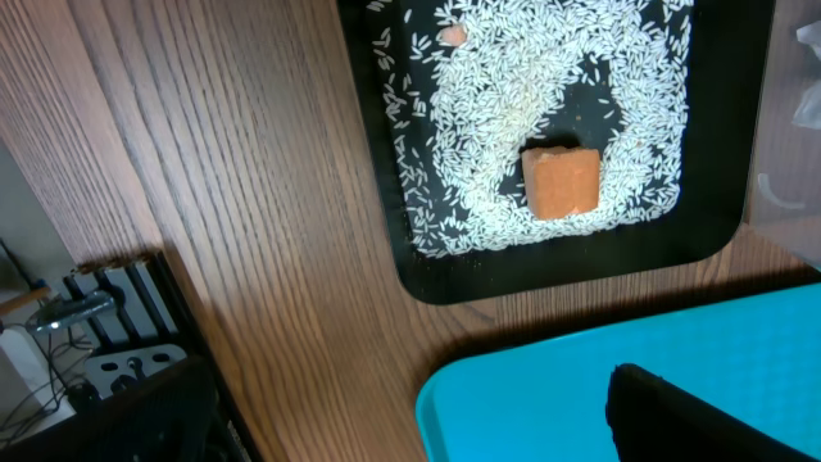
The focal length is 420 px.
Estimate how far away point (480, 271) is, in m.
0.263
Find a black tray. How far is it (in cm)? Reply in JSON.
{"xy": [676, 239], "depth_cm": 26.2}
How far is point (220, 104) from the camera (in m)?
0.226
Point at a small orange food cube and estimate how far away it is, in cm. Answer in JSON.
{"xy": [559, 168], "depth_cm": 22.1}
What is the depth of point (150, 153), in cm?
23.6
